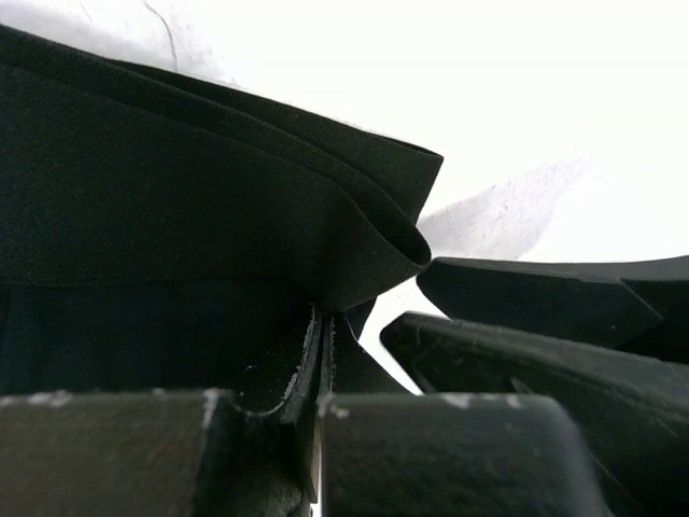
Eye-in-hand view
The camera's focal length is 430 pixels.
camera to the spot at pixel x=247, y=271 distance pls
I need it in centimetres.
12.9 cm

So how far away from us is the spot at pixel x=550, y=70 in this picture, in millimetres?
164 mm

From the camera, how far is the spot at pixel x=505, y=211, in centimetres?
19.2 cm

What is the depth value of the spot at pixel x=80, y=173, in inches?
3.8 in

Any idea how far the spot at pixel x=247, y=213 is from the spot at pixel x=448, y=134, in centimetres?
8.1 cm

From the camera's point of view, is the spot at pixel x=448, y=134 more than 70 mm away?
yes

